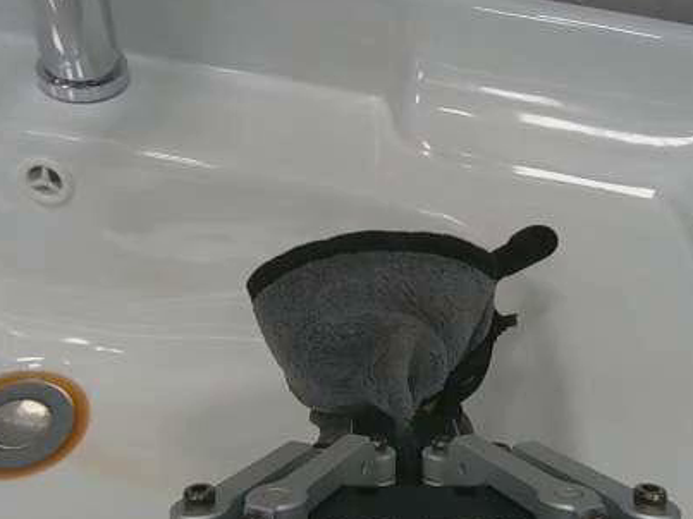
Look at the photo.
(1) Estimate the true distance between the spot at pixel [461, 224] and the towel at [375, 311]. Measure in inches. Answer in JSON.
Solution: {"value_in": 6.4}
(2) Is the spot at pixel [394, 389] less than 3 inches from the camera? Answer in JSON.
Solution: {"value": false}
(3) Less than 30 inches from the camera: is that where the spot at pixel [643, 157] is? Answer in JSON.
Solution: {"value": true}
(4) How far away does the towel at [375, 311] sit from the point where this was shot in inches? Answer in JSON.
Solution: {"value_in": 8.1}
